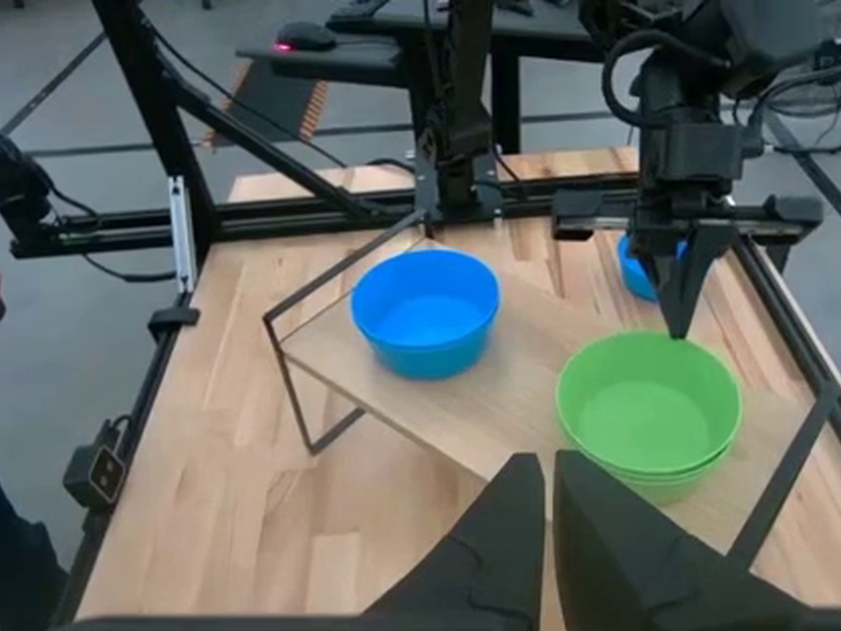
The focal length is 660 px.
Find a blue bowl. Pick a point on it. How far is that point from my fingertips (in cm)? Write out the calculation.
Where the fingertips would meet: at (551, 478), depth ≈ 10.9 cm
Blue bowl: at (426, 295), depth ≈ 58.4 cm
Forward = object depth - fingertip depth = 58.4 - 10.9 = 47.5 cm
Right of the fingertips ≈ -6.5 cm
Down from the fingertips ≈ -8.2 cm
Straight-line distance = √(forward² + right² + down²) = √(47.5² + (-6.5)² + (-8.2)²) = 48.6 cm
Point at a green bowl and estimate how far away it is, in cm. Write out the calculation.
Location: (646, 394)
Edges: (557, 405), (741, 405)
Apparent size = 741 - 557 = 184 px
True size ≈ 12.3 cm
Depth = focal length × true size / apparent size = 660 × 12.3 / 184 = 44.1 cm
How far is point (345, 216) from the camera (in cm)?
94.3
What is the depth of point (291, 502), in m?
0.628
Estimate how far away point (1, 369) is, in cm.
196.9
